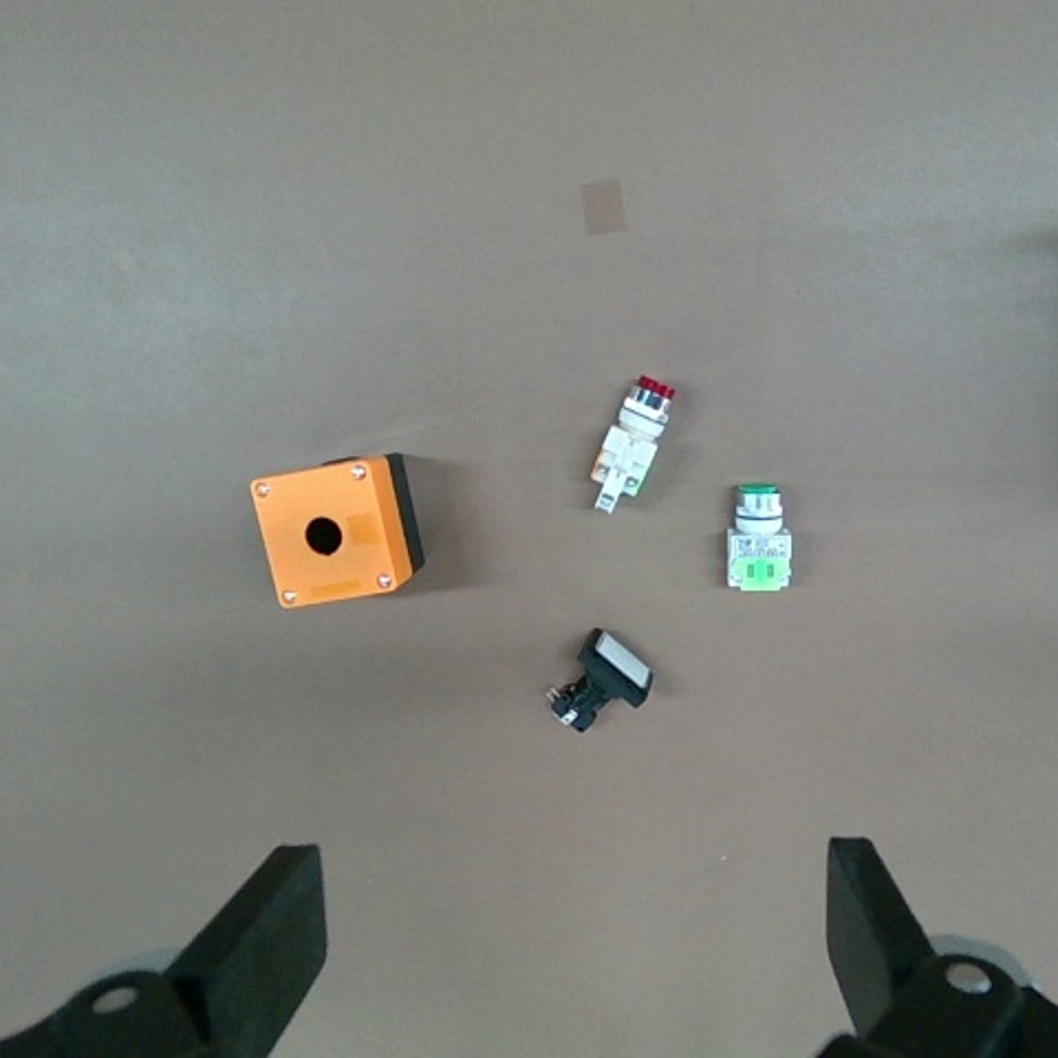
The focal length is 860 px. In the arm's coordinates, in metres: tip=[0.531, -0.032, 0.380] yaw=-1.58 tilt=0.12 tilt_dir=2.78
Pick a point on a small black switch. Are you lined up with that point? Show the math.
Small black switch: pixel (602, 682)
Going straight down, the gripper lands at: (643, 516)
Error right in the image ≈ -0.026 m
Error up in the image ≈ -0.097 m
Image right, in the arm's axes = (cos(yaw), sin(yaw)) = (cos(-1.58), sin(-1.58)) = (-0.009, -1.000)
Image up, in the arm's axes = (-sin(yaw), cos(yaw)) = (1.000, -0.009)
Move = error right × image right + error up × image up = -0.026 × (-0.009, -1.000) + (-0.097) × (1.000, -0.009) = (-0.097, 0.027) m
New position = tip + move = (0.531, -0.032) + (-0.097, 0.027) = (0.434, -0.005) m
Length of the move = √((-0.097)² + 0.027²) = 0.101 m
Lined up (within 0.02 m)? 0.101 ≥ 0.02, so no
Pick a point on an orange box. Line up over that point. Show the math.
Orange box: pixel (331, 532)
Going straight down, the gripper lands at: (643, 516)
Error right in the image ≈ -0.180 m
Error up in the image ≈ 0.003 m
Image right, in the arm's axes = (cos(yaw), sin(yaw)) = (cos(-1.58), sin(-1.58)) = (-0.009, -1.000)
Image up, in the arm's axes = (-sin(yaw), cos(yaw)) = (1.000, -0.009)
Move = error right × image right + error up × image up = -0.180 × (-0.009, -1.000) + 0.003 × (1.000, -0.009) = (0.005, 0.180) m
New position = tip + move = (0.531, -0.032) + (0.005, 0.180) = (0.536, 0.148) m
Length of the move = √(0.005² + 0.180²) = 0.180 m
Lined up before moving (within 0.02 m)? 0.180 ≥ 0.02, so no
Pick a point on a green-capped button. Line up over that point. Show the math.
Green-capped button: pixel (759, 541)
Going straight down, the gripper lands at: (643, 516)
Error right in the image ≈ 0.071 m
Error up in the image ≈ -0.011 m
Image right, in the arm's axes = (cos(yaw), sin(yaw)) = (cos(-1.58), sin(-1.58)) = (-0.009, -1.000)
Image up, in the arm's axes = (-sin(yaw), cos(yaw)) = (1.000, -0.009)
Move = error right × image right + error up × image up = 0.071 × (-0.009, -1.000) + (-0.011) × (1.000, -0.009) = (-0.012, -0.071) m
New position = tip + move = (0.531, -0.032) + (-0.012, -0.071) = (0.519, -0.103) m
Length of the move = √((-0.012)² + (-0.071)²) = 0.072 m
Lined up before moving (within 0.02 m)? 0.072 ≥ 0.02, so no
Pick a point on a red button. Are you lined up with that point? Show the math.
Red button: pixel (633, 437)
Going straight down, the gripper lands at: (643, 516)
Error right in the image ≈ -0.003 m
Error up in the image ≈ 0.053 m
Image right, in the arm's axes = (cos(yaw), sin(yaw)) = (cos(-1.58), sin(-1.58)) = (-0.009, -1.000)
Image up, in the arm's axes = (-sin(yaw), cos(yaw)) = (1.000, -0.009)
Move = error right × image right + error up × image up = -0.003 × (-0.009, -1.000) + 0.053 × (1.000, -0.009) = (0.053, 0.003) m
New position = tip + move = (0.531, -0.032) + (0.053, 0.003) = (0.584, -0.029) m
Length of the move = √(0.053² + 0.003²) = 0.053 m
Lined up (within 0.02 m)? 0.053 ≥ 0.02, so no
